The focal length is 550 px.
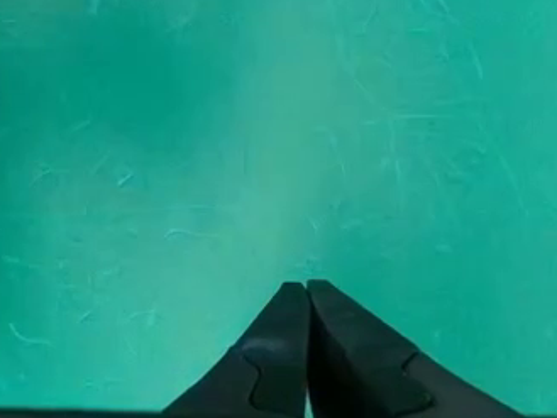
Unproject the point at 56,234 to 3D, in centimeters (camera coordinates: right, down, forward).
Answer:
(-9.6, 1.1, 23.2)

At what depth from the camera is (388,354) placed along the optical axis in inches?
2.98

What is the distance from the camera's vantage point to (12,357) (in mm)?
227

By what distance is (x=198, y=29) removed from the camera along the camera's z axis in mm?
237

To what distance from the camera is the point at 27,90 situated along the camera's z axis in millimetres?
240

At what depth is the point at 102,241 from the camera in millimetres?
230

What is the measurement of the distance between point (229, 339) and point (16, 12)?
0.176 metres

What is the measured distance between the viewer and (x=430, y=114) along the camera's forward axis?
0.225 metres

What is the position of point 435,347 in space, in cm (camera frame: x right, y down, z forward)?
(6.1, 5.4, 21.5)

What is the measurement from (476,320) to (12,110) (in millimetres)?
215

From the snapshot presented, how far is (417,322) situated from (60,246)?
0.151 metres

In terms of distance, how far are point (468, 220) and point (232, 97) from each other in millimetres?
108

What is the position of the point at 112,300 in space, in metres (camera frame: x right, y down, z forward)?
(-0.070, 0.038, 0.226)

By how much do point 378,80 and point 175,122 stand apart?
87mm

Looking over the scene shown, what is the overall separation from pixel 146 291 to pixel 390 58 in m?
0.140

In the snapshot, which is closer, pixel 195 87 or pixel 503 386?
pixel 503 386

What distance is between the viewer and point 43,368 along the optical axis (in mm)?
226

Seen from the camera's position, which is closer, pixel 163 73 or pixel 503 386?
pixel 503 386

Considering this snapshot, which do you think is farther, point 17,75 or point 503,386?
point 17,75

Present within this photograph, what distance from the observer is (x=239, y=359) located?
0.236 ft

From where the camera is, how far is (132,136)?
9.20 inches
